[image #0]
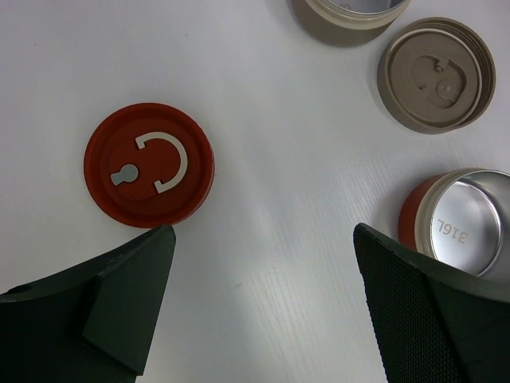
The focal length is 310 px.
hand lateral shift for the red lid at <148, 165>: 101 mm to the left.
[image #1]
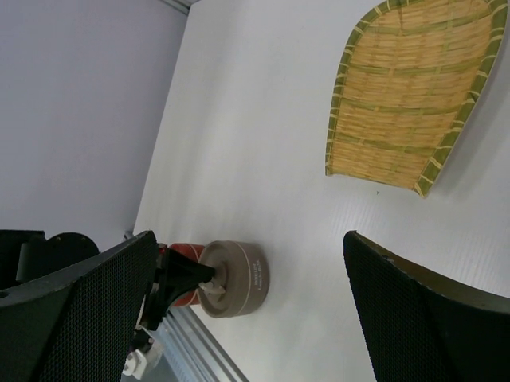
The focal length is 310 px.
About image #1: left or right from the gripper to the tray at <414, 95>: Right.
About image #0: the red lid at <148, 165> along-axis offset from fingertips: 116 mm.
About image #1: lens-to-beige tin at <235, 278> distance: 448 mm.
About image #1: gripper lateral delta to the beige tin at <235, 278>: 24 mm to the left.
